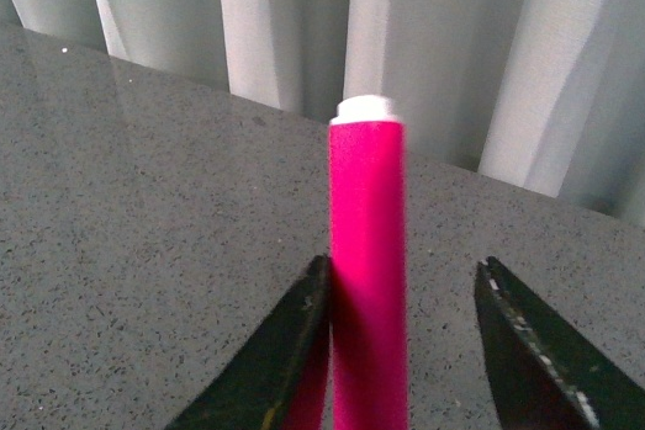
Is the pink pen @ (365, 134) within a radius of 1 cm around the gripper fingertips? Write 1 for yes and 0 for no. 0
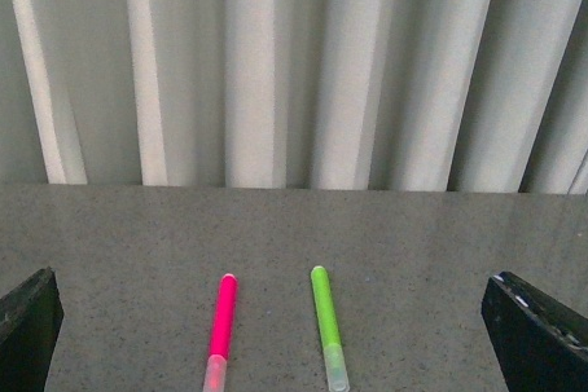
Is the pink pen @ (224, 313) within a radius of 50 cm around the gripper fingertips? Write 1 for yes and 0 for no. 1
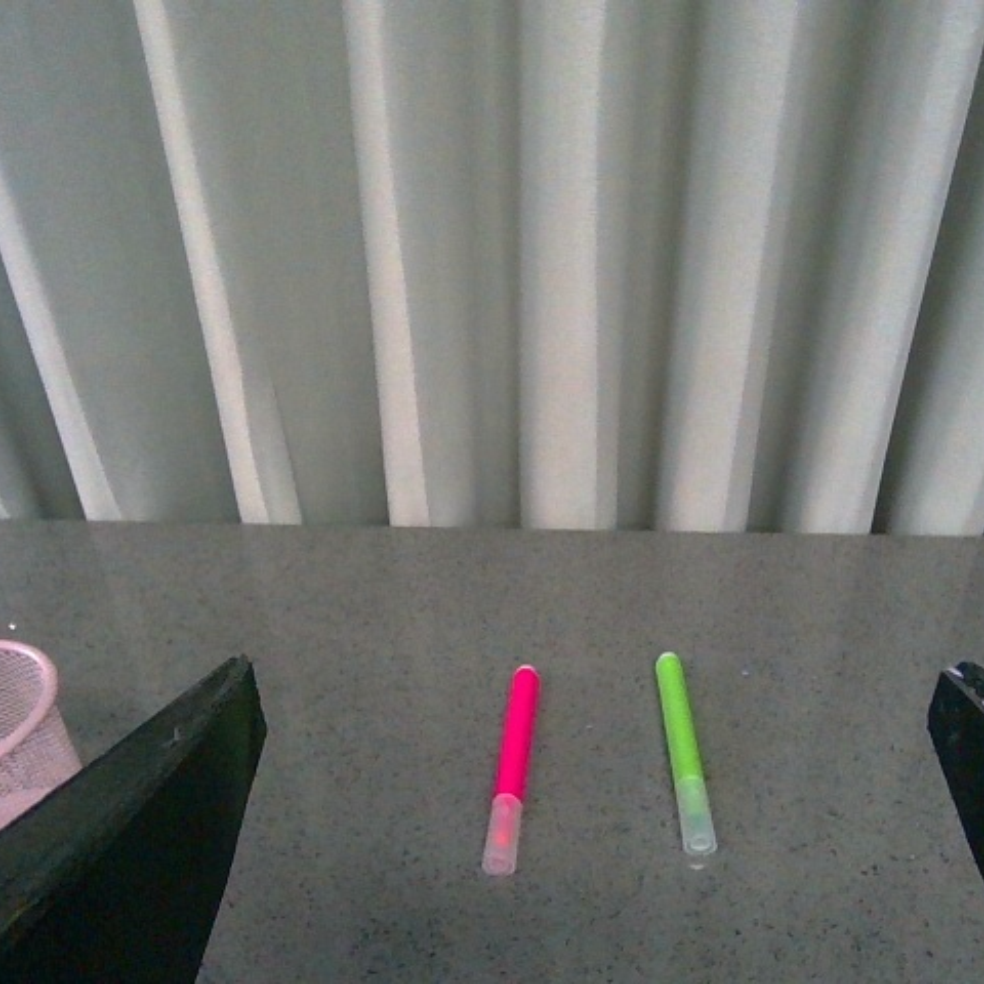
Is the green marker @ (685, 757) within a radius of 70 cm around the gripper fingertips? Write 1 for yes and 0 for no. 1
